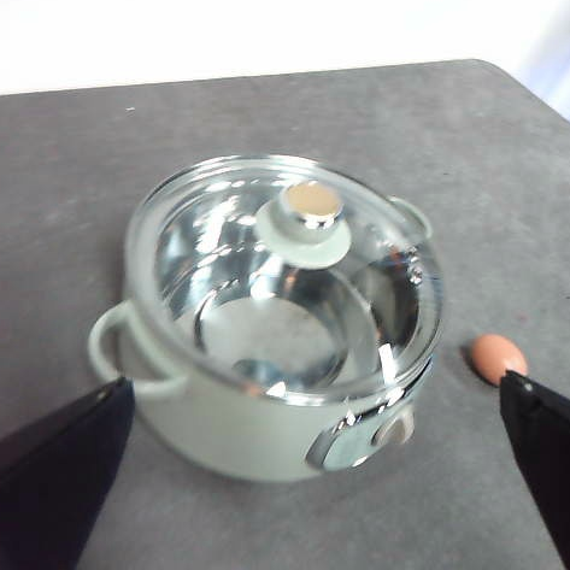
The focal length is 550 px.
1. To push the lid toward the pot handle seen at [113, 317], which side of the lid does my hand go on, left or right, from the camera's view?
right
2. Shove the pot handle toward the lid: does it go left or right in this picture?
right
